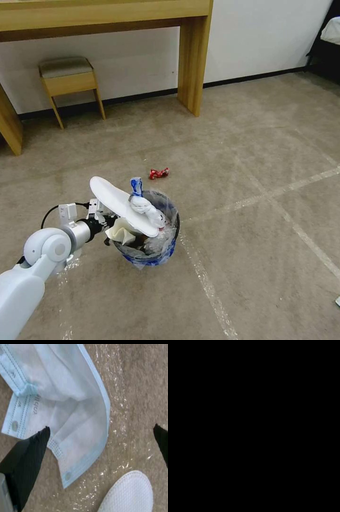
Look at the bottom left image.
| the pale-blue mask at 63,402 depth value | 14.6 cm. |
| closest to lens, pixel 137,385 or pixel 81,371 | Pixel 81,371. |
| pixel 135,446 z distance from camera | 19.2 cm. |
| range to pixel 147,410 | 18.9 cm. |
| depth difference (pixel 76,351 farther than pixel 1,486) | 5.8 cm. |
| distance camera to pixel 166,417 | 20.2 cm. |
